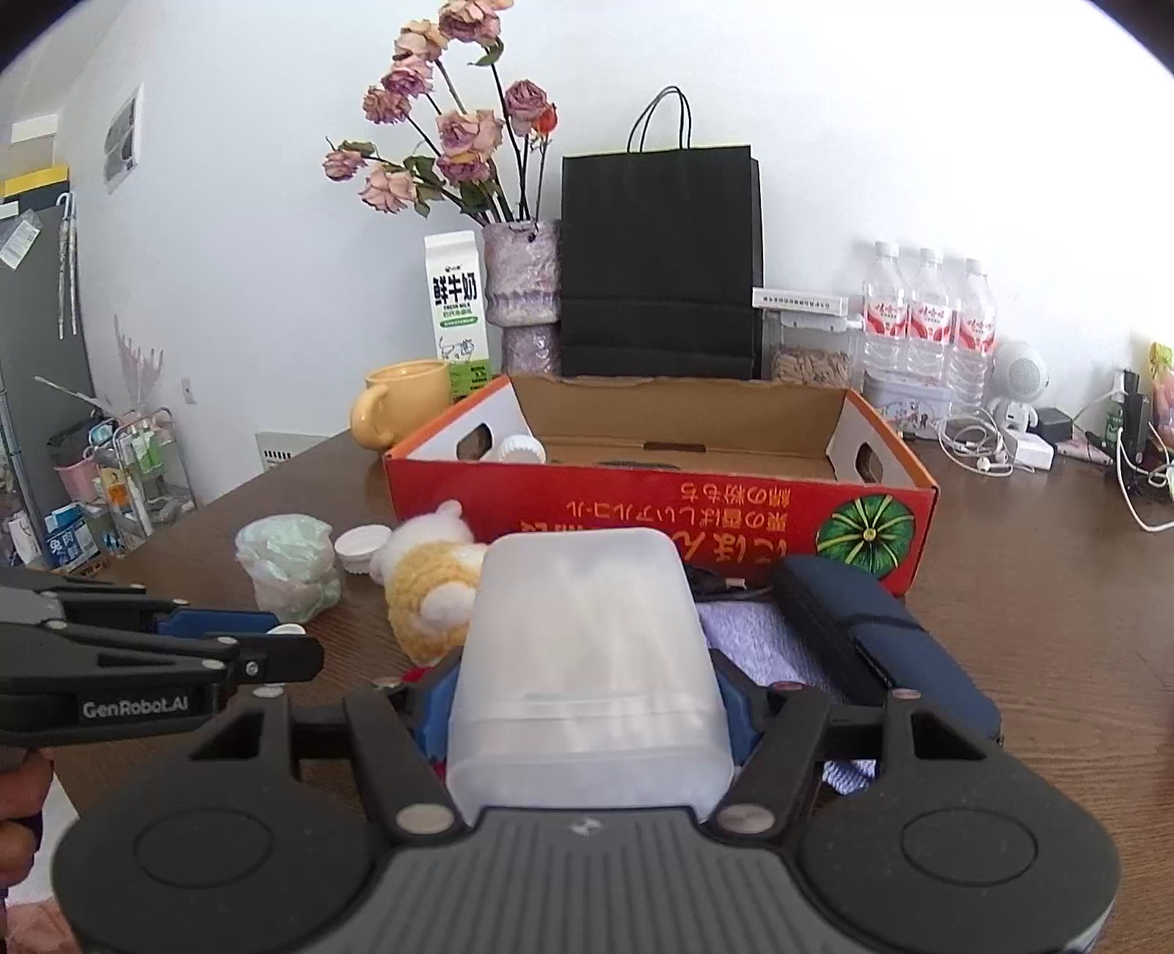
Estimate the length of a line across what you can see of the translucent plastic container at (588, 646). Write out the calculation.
Physical size ≈ 5.5 cm
Edge pixels: (457, 676), (715, 672)
Apparent size = √((715 - 457)² + (676 - 672)²) = 258 px
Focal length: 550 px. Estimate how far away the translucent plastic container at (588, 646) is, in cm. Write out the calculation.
Distance = focal length · physical size / apparent size = 550 · 5.5 / 258 = 11.7 cm
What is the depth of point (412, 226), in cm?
81.7
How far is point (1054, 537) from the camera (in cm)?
33.4
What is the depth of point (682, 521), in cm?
29.4
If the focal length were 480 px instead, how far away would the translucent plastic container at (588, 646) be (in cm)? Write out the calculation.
Distance = focal length · physical size / apparent size = 480 · 5.5 / 258 = 10.2 cm
